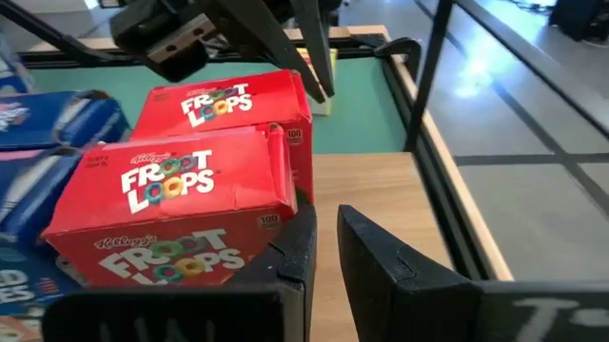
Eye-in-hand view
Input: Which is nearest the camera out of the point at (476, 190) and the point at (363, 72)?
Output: The point at (363, 72).
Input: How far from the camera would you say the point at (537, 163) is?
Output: Approx. 151.5 centimeters.
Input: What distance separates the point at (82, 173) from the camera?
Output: Approx. 10.1 centimeters.
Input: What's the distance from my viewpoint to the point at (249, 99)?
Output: Approx. 12.5 centimeters.
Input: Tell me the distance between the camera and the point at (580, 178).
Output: Approx. 143.2 centimeters.
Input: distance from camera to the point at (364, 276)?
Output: Approx. 7.4 centimeters.
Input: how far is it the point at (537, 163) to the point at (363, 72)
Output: Approx. 146.7 centimeters.
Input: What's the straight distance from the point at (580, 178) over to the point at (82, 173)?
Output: Approx. 191.0 centimeters.
